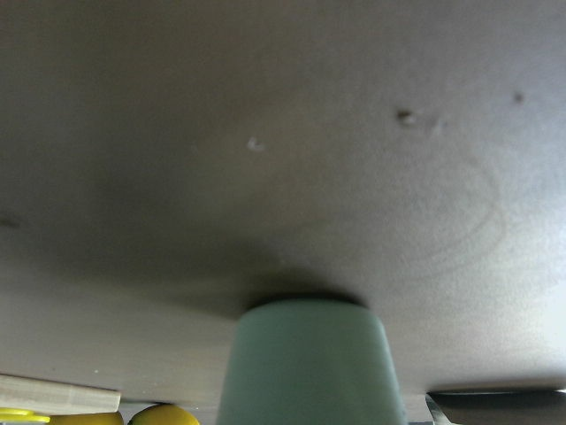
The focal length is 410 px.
How far into the scene is point (422, 251), counting from the camera?

0.111 m.

Which is nearest the camera out of point (335, 325) and point (96, 326)?

Point (335, 325).

How far off is point (1, 342) from whoever took this picture?

0.206 m.

Find the distance between point (129, 167) and the camera.

0.079 m.

Find the depth of point (429, 303).

0.150 m.

What distance is point (439, 173) from the camera at?

0.080 m.

